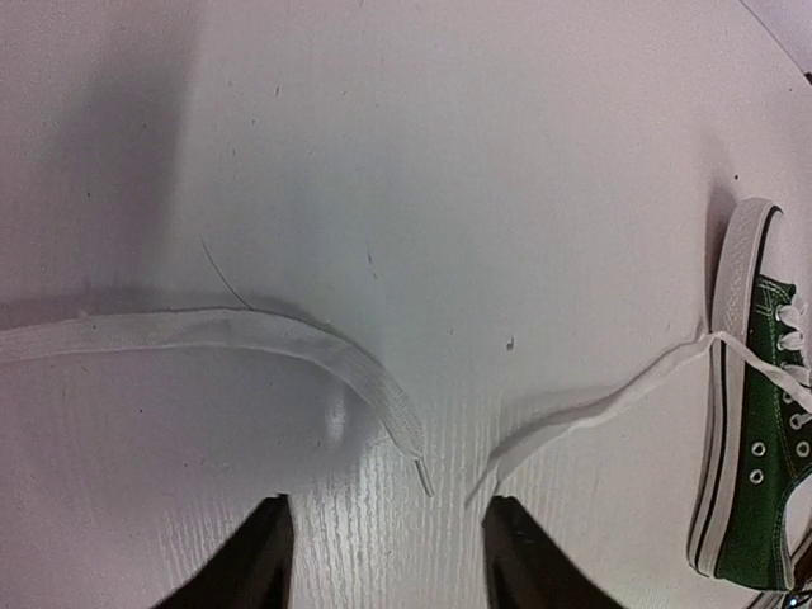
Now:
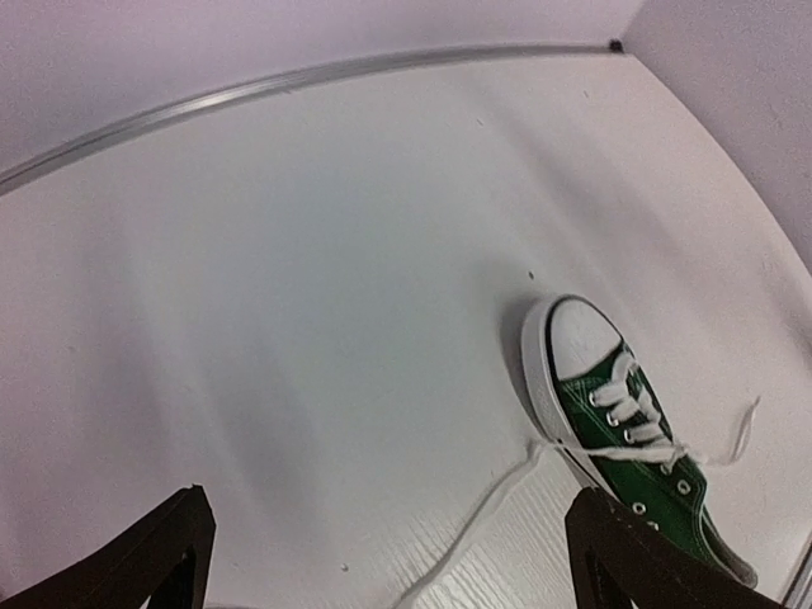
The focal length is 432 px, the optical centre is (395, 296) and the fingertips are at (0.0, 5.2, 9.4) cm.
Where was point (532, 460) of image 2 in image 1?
[699, 343]
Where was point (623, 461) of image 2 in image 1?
[776, 389]
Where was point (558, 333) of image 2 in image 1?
[773, 233]
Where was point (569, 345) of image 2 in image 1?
[777, 251]
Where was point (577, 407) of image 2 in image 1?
[763, 310]
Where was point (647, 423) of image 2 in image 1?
[802, 366]
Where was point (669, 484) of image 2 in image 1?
[789, 440]
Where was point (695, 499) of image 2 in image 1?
[798, 470]
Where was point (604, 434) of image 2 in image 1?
[771, 350]
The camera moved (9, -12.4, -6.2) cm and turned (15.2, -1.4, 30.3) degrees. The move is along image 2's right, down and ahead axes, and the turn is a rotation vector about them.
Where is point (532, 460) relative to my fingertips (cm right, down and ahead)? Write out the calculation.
Same point in image 1: (699, 343)
Lens distortion: too large to triangulate
Estimated depth ≈ 26.5 cm
Right of the camera ≈ 9.2 cm
Down from the camera ≈ 10.9 cm
From the fingertips = (right, down, depth) - fingertips = (9.2, 10.9, 26.5) - (0.0, 5.2, 9.4) = (9.2, 5.7, 17.1) cm
Between the fingers? no
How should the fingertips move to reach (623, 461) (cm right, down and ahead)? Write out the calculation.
Same point in image 1: (776, 389)
Lens distortion: too large to triangulate
Estimated depth ≈ 23.2 cm
Right of the camera ≈ 14.3 cm
Down from the camera ≈ 10.3 cm
From the fingertips = (right, down, depth) - fingertips = (14.3, 10.3, 23.2) - (0.0, 5.2, 9.4) = (14.3, 5.1, 13.8) cm
Between the fingers? no
